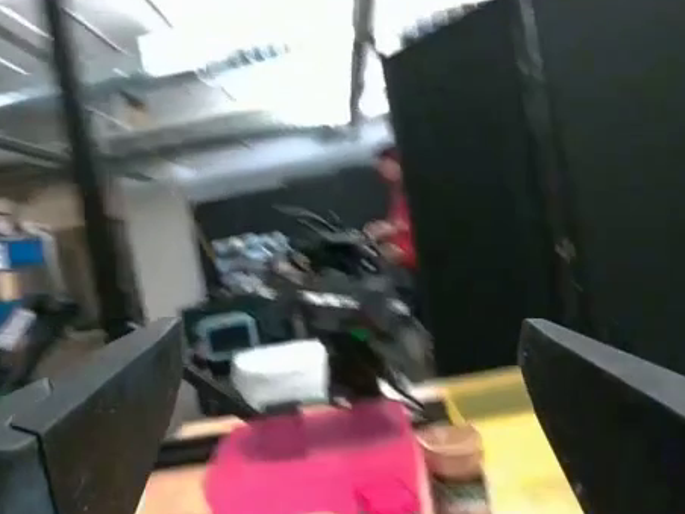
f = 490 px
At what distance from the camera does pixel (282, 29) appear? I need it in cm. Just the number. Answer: 380.5
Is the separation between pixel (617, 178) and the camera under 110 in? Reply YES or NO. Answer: YES.
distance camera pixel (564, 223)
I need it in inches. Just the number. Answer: 54.2
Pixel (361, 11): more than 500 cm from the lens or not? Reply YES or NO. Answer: NO.
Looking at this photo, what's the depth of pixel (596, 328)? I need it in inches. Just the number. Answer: 54.6
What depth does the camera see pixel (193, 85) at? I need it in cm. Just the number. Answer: 433.2
